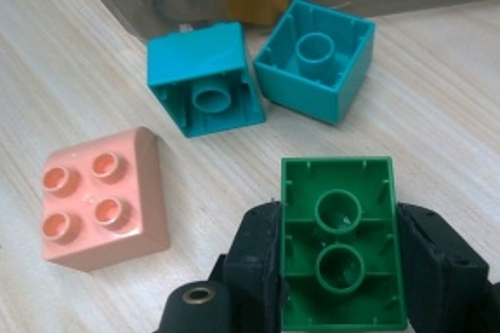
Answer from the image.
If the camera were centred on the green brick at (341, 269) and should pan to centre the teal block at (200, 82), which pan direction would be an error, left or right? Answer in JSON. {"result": "right"}
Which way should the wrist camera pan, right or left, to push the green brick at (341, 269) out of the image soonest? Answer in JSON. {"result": "left"}
